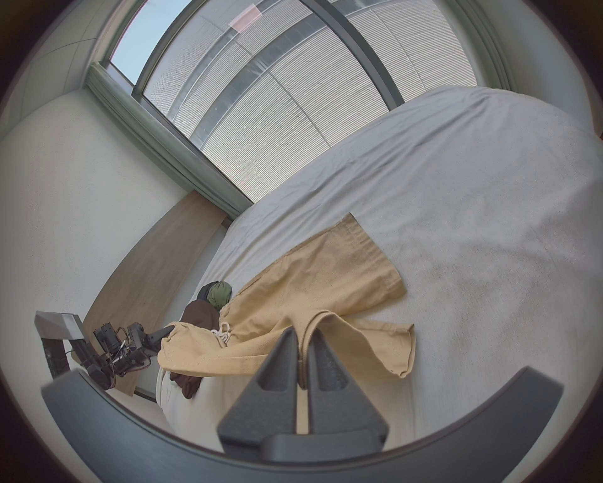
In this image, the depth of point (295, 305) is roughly 30.0 cm.
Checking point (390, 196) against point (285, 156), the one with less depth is point (390, 196).
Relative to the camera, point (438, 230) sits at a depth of 20.4 cm.
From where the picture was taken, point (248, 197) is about 142.2 cm away.
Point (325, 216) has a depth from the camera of 45.3 cm.
